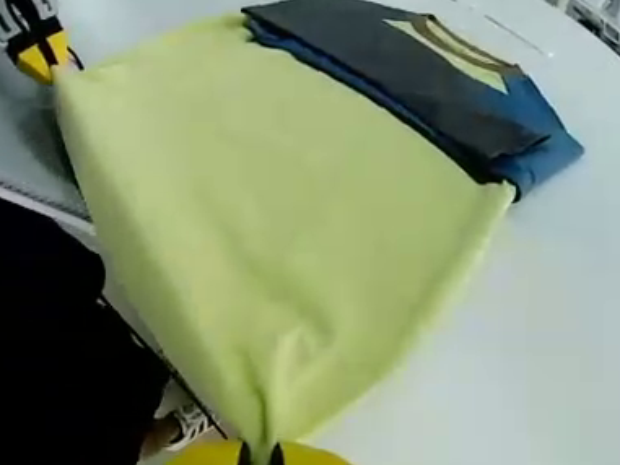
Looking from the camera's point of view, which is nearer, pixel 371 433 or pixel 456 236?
pixel 371 433

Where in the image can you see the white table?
[599,319]

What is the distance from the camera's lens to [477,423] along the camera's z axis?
12.7cm

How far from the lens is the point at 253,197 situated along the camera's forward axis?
6.76 inches

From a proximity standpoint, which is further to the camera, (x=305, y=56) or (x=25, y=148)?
(x=305, y=56)

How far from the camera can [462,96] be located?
250mm

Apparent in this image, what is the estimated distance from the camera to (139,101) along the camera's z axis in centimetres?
21.4

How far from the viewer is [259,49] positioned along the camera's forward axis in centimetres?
27.6

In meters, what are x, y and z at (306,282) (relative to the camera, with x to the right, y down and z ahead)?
(-0.001, 0.021, 0.146)

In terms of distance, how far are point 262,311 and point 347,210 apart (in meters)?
0.070

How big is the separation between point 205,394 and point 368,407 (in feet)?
0.225

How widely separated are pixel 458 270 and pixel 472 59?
0.842 feet

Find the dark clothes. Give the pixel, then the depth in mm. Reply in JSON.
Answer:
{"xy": [436, 75], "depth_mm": 264}

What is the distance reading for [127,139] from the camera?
0.607 feet

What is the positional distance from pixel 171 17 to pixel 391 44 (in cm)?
25.9

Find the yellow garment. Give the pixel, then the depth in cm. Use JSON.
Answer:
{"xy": [274, 213], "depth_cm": 16.7}

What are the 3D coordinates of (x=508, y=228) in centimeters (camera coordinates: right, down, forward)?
(12.2, -0.6, 18.6)

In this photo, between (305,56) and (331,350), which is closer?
(331,350)

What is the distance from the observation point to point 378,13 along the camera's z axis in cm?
33.1

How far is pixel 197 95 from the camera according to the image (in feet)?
0.732
